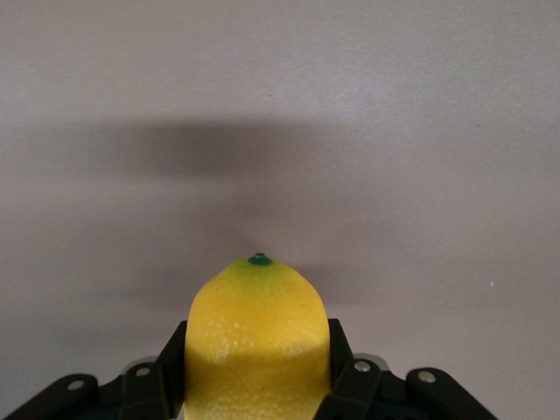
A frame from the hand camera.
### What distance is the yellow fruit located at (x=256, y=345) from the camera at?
0.111 m

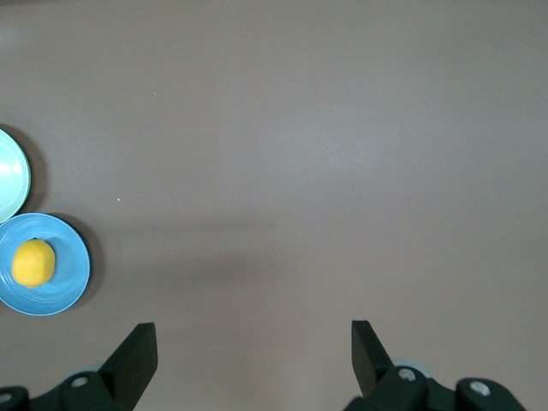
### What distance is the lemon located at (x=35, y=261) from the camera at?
0.581 m

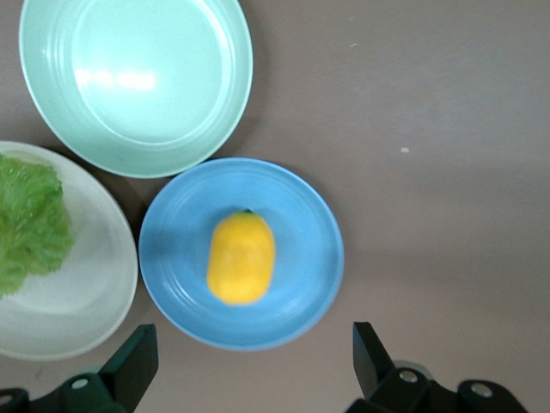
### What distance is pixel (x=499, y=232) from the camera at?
0.335 m

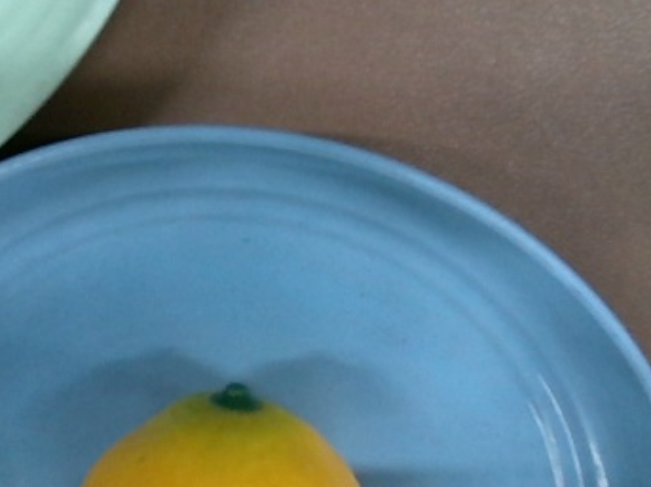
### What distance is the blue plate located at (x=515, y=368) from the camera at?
0.146 m

